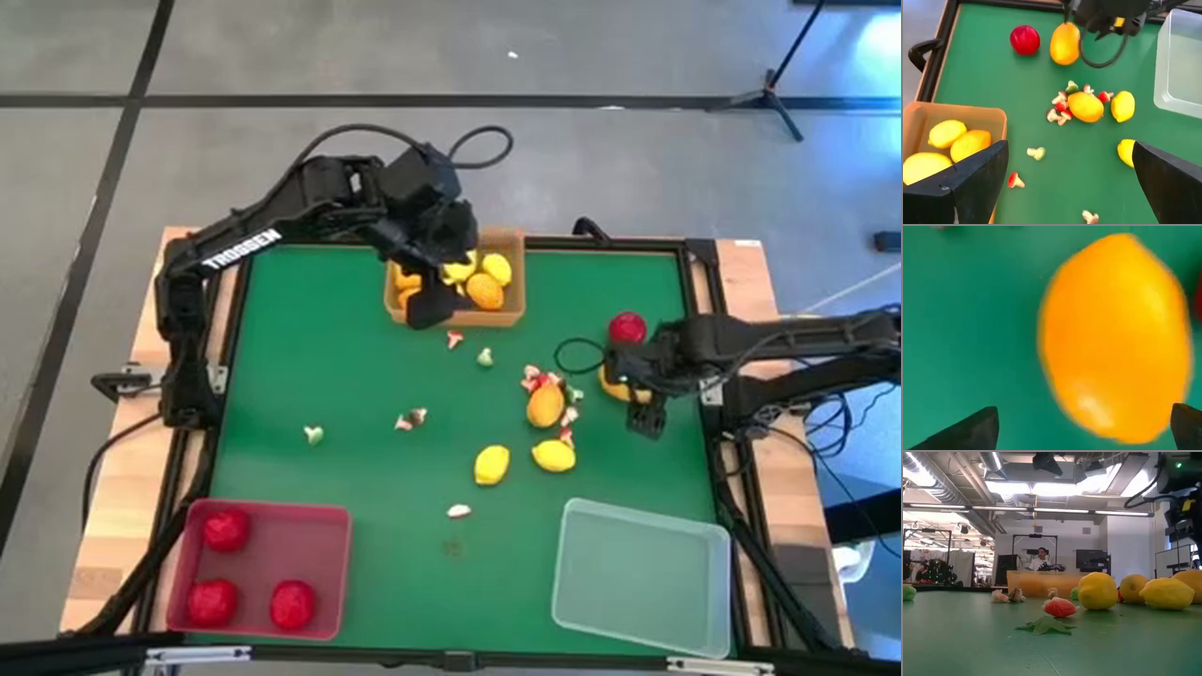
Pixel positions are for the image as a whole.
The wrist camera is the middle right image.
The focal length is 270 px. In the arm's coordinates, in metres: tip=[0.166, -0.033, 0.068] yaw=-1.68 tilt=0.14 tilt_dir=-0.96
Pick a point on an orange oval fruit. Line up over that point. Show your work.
Orange oval fruit: pixel (1114, 337)
Spot straight below the gripper: (1068, 391)
Error right in the picture ~ 0.020 m
Error up in the picture ~ 0.029 m
Picture right, in the arm's axes = (cos(yaw), sin(yaw)) = (cos(-1.68), sin(-1.68)) = (-0.109, -0.994)
Picture up, in the arm's axes = (-sin(yaw), cos(yaw)) = (0.994, -0.109)
Move = error right * picture right + error up * picture up = 0.020 * (-0.109, -0.994) + 0.029 * (0.994, -0.109) = (0.027, -0.023) m
New position = tip + move = (0.166, -0.033) + (0.027, -0.023) = (0.193, -0.056) m
Length of the move = sqrt(0.027**2 + (-0.023)**2) = 0.035 m
Lined up to begin with (within 0.02 m)? 0.035 >= 0.02, so no
